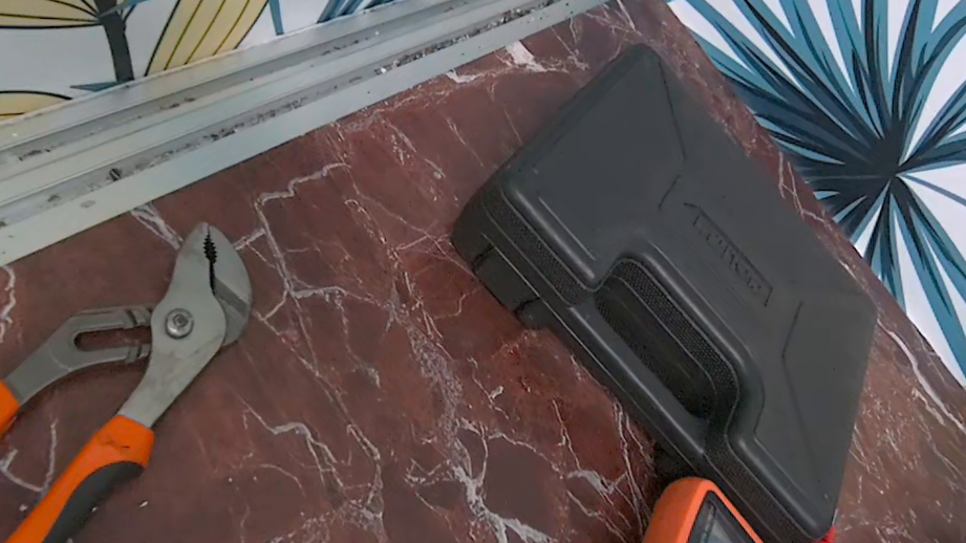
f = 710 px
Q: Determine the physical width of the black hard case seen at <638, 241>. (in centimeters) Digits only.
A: 22.6
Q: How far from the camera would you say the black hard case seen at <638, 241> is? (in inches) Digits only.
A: 14.1
